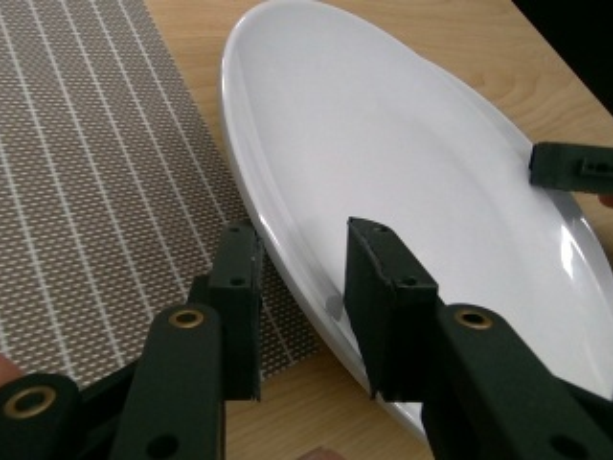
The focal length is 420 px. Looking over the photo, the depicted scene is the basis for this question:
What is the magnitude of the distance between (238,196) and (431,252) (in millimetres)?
87

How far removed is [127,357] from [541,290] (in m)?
0.190

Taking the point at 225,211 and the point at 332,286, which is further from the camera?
the point at 225,211

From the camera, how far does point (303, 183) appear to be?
0.475 feet

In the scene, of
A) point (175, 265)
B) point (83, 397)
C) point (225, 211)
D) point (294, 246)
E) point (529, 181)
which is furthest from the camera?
point (529, 181)

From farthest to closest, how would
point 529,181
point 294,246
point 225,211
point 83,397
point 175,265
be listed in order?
point 529,181
point 225,211
point 175,265
point 294,246
point 83,397

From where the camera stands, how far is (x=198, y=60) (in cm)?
19.1

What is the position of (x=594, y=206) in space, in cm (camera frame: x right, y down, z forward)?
(21.4, -1.8, 33.0)

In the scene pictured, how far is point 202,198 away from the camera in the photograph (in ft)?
0.508

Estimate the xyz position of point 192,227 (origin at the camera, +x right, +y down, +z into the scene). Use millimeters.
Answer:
(-41, -1, 147)

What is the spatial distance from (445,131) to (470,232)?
58 mm

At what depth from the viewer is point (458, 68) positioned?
1.101 ft

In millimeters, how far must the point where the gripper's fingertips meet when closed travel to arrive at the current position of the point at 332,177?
59

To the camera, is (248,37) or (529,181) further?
(529,181)

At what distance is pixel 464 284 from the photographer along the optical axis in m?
0.188

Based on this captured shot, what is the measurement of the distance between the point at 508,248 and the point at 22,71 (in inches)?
8.98

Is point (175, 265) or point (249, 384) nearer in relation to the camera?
point (249, 384)

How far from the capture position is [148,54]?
0.581 ft

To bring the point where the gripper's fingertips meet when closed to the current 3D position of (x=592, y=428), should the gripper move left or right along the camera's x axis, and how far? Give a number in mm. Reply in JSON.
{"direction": "right", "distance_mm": 33}

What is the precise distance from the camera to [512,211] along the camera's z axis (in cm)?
23.0

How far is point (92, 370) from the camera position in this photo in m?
0.109

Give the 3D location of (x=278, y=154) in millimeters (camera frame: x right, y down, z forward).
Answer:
(-10, -25, 139)

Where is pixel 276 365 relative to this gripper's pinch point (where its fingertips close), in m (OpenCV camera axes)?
(-0.009, 0.038, 0.026)

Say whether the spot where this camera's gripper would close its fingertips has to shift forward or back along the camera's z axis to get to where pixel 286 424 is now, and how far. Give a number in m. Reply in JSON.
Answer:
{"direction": "forward", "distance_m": 0.020}

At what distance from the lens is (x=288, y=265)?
96mm

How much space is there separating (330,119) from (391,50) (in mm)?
63

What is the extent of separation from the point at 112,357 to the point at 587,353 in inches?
7.49
